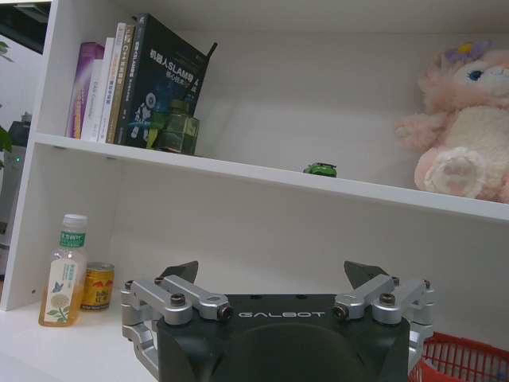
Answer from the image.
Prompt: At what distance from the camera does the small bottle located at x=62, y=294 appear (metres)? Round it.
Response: 0.56 m

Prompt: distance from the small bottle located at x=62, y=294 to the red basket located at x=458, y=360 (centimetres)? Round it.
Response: 72 cm

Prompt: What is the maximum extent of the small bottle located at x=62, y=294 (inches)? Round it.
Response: 8 in

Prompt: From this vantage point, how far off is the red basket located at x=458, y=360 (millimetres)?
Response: 549 mm

